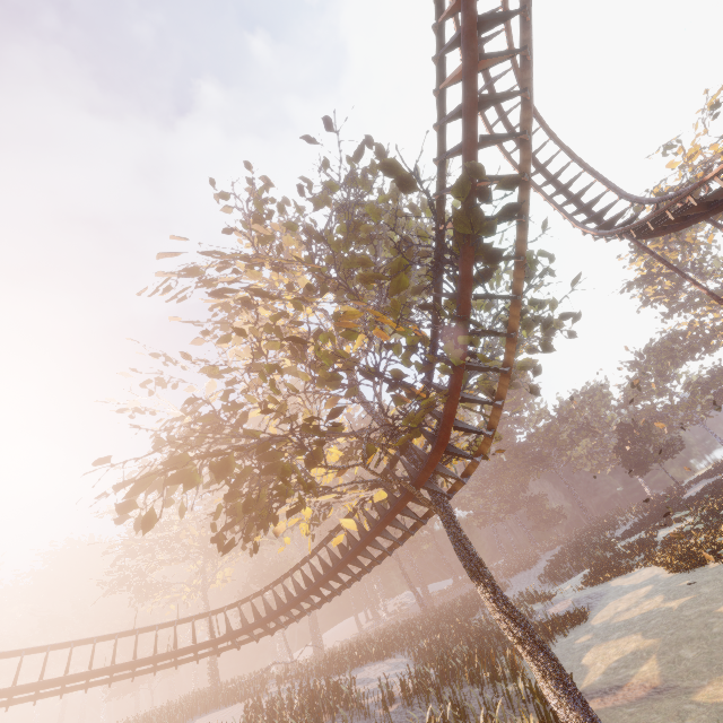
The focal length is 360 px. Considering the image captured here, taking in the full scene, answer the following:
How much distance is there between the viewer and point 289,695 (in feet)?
64.2

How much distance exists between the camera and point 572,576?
112 ft

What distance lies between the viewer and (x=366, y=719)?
15062mm

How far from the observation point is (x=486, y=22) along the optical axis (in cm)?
831

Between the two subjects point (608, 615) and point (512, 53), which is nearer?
point (512, 53)

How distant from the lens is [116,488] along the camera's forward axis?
838 cm

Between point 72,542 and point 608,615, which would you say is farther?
point 72,542

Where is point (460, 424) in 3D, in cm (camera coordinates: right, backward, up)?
(277, -1012, -176)

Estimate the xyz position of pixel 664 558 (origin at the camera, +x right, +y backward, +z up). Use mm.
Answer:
(17843, -21266, -11596)

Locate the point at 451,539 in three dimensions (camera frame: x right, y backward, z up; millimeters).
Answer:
(2713, -10922, -5376)

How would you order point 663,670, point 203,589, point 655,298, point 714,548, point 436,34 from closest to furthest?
point 436,34 → point 663,670 → point 714,548 → point 203,589 → point 655,298

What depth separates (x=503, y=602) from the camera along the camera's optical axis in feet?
32.4

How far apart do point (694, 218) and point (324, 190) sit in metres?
13.0

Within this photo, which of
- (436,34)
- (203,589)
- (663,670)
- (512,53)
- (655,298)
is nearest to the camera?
(512,53)

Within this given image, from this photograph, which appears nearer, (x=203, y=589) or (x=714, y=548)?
(x=714, y=548)

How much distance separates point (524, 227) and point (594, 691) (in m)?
14.3

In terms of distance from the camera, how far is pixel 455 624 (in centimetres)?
3073

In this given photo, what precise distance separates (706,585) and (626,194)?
16778mm

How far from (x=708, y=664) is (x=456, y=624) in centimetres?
2462

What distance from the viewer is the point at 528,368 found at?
11.5 metres

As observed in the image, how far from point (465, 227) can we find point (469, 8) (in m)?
4.93

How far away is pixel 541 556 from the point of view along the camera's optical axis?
189 ft

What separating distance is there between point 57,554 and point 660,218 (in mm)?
89899
